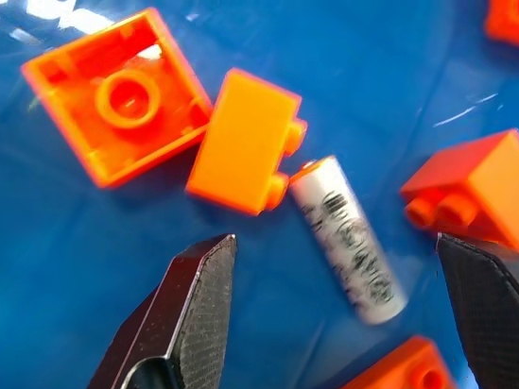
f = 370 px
Width of the battery please. (Unit: centimeters) Return JSON. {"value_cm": 1.5}
What is the real-world size of the battery at its longest? (Unit: centimeters) Return JSON. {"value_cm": 5.2}
Please tell me the depth of the battery as seen from the camera. (Unit: centimeters) Return JSON. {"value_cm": 10.7}
